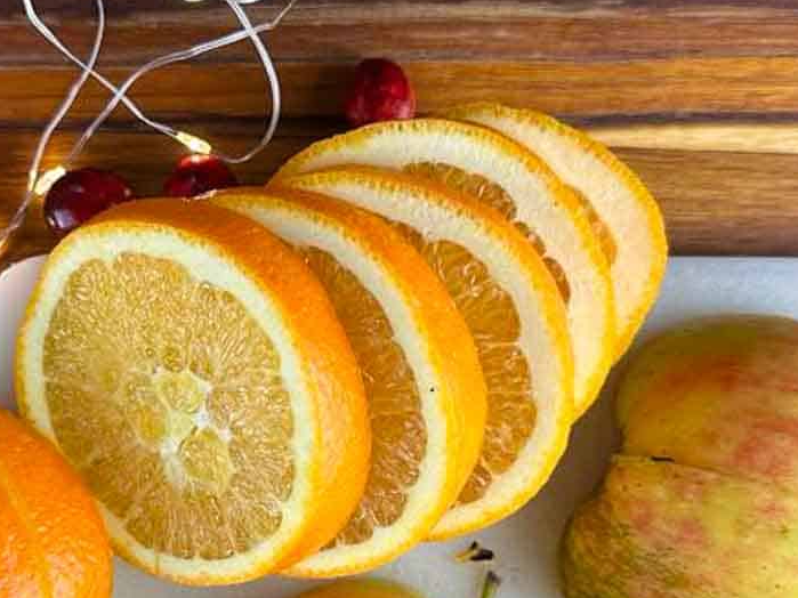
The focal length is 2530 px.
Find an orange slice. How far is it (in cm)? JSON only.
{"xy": [196, 390], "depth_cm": 48.2}
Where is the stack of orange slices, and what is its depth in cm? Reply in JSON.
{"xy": [341, 346], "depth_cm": 46.8}
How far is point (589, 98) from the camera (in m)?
0.543
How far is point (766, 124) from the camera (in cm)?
54.7
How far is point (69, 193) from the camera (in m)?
0.522
